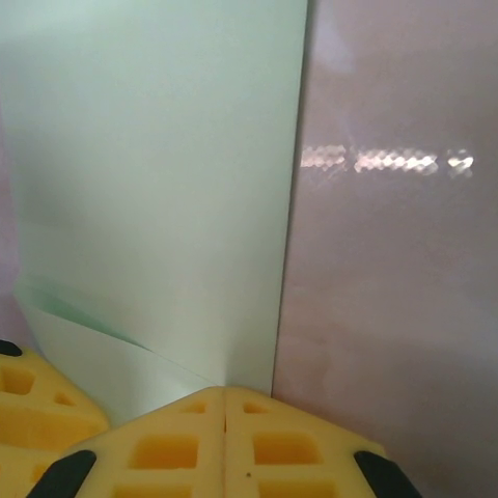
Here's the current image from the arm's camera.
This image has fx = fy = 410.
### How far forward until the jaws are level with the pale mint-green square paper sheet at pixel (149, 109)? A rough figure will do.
2 centimetres

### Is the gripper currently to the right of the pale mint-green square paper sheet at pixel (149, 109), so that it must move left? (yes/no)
yes

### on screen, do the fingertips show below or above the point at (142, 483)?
above

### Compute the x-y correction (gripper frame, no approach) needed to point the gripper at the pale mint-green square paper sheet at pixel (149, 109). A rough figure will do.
2 centimetres left, 6 centimetres up

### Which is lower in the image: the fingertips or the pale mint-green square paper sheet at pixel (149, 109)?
the fingertips

